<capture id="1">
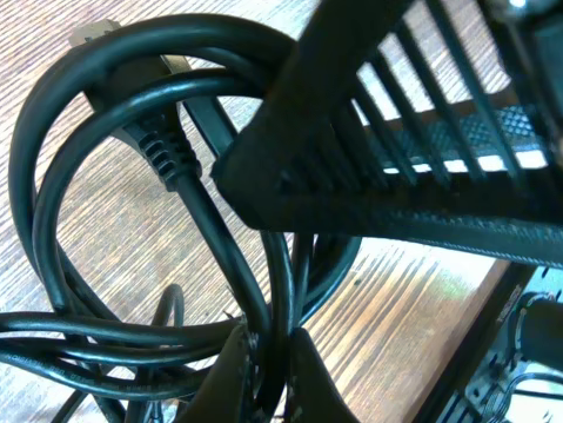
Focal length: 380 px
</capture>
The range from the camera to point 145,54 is 8 cm.
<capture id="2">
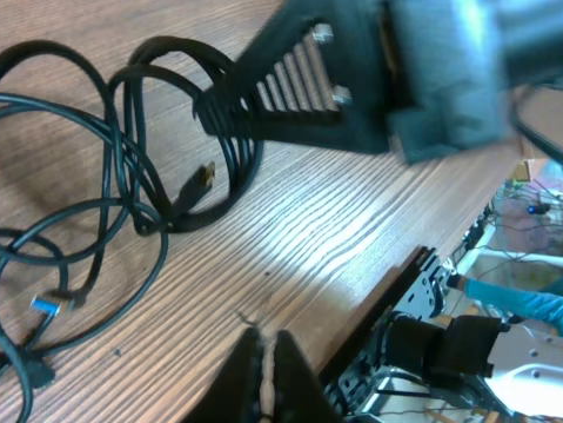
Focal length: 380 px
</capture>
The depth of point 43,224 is 25 cm.
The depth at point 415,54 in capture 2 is 10 cm.
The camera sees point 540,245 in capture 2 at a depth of 224 cm.
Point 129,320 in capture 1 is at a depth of 23 cm.
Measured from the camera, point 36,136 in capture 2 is 25 cm away.
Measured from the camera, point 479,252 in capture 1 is 6 cm away.
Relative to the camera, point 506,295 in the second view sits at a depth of 148 cm.
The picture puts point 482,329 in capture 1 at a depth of 37 cm.
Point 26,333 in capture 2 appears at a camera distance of 26 cm.
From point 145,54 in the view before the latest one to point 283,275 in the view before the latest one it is 6 cm.
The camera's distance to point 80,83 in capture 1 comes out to 8 cm.
